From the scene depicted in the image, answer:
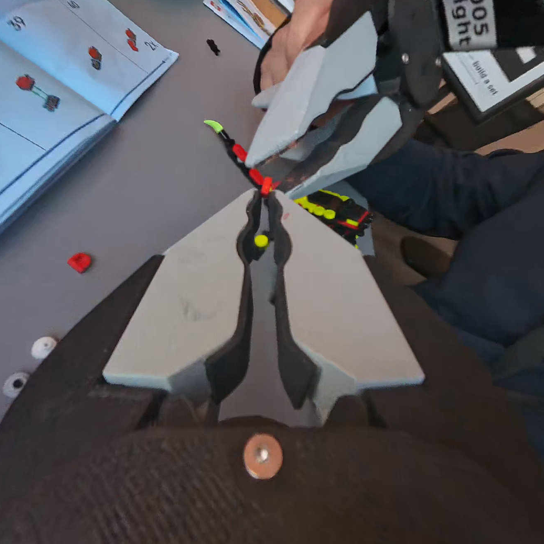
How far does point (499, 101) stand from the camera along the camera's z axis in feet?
2.30

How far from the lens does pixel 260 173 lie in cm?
28.6

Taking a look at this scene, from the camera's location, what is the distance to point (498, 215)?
329 millimetres

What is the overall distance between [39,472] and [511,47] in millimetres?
251

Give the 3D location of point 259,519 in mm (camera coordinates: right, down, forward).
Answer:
(-2, 32, 49)

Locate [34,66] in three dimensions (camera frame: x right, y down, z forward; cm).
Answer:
(-13.5, -11.8, 17.0)

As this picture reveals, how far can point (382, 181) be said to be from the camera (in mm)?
385

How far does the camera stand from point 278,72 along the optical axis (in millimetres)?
207

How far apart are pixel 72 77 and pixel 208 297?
0.658 ft

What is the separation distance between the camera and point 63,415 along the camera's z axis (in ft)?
0.20

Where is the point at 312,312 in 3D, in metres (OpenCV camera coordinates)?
(0.009, 0.008, 0.080)

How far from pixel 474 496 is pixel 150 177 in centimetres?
20.8

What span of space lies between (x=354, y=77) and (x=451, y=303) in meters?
0.24

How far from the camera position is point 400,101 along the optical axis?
0.605ft

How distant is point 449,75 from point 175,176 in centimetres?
76.1

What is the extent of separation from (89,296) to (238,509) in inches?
5.25

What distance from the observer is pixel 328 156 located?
6.27 inches

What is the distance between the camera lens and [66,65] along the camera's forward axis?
18.8cm
